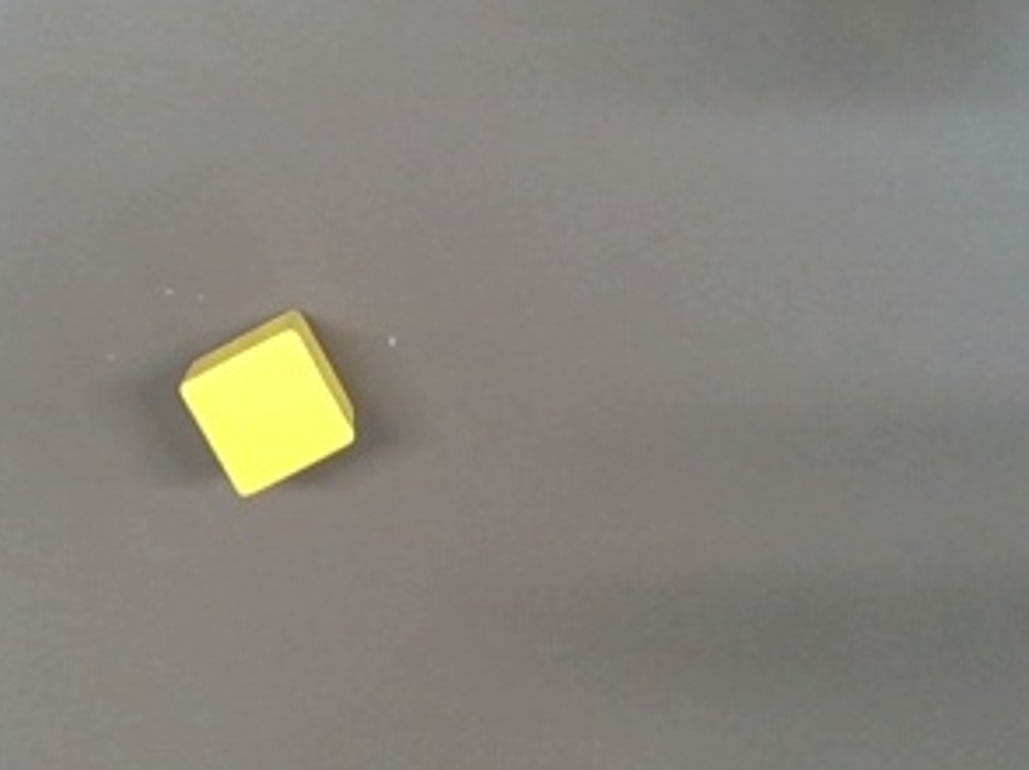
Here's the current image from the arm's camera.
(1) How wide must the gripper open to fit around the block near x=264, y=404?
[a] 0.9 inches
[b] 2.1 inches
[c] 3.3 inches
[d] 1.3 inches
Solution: b
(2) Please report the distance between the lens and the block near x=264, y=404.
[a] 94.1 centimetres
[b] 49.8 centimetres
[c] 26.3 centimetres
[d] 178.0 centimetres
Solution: b
